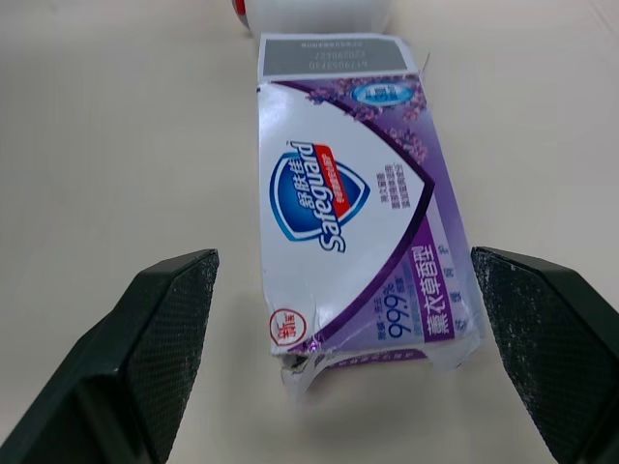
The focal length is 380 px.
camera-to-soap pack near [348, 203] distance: 11 cm
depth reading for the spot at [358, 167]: 12 cm
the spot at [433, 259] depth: 11 cm
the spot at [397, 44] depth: 16 cm
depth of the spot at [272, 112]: 13 cm
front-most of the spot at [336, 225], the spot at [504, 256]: The spot at [504, 256]
